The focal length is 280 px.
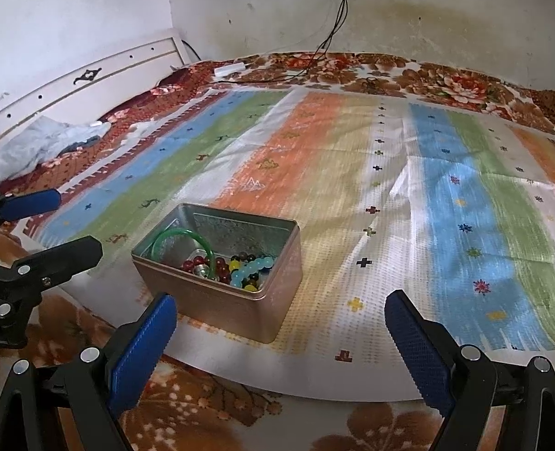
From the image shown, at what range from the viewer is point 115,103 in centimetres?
97.2

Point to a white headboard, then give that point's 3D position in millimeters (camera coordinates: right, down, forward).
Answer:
(79,82), at (-795, -566, 816)

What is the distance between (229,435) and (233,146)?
51.6cm

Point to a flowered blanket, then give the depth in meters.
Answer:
(239, 427), 0.175 meters

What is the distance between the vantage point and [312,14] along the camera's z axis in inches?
37.75

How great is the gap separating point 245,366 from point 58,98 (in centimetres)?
113.5

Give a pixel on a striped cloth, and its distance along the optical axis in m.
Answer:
(447,242), 0.311 m

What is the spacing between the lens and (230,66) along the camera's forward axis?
113.8cm

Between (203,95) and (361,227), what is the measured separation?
2.808 ft

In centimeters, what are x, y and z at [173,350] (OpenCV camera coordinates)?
(-9.9, 11.9, 23.6)

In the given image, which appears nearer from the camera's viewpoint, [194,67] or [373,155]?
[373,155]

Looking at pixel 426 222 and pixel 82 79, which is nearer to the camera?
pixel 426 222

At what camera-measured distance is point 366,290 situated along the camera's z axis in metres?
0.26

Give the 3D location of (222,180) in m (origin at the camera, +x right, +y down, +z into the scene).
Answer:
(-0.092, -0.076, 0.465)

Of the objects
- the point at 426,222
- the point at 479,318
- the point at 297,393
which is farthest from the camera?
the point at 426,222

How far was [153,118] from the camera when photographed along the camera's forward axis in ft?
2.63

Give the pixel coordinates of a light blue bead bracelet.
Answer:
(251, 268)

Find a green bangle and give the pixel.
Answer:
[176, 232]

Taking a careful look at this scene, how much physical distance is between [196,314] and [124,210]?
26.6cm

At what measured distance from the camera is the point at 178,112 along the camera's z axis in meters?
0.81

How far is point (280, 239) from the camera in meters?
0.28

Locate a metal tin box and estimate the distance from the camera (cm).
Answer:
(213, 300), 21.9 cm

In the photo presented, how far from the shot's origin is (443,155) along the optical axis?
18.77 inches
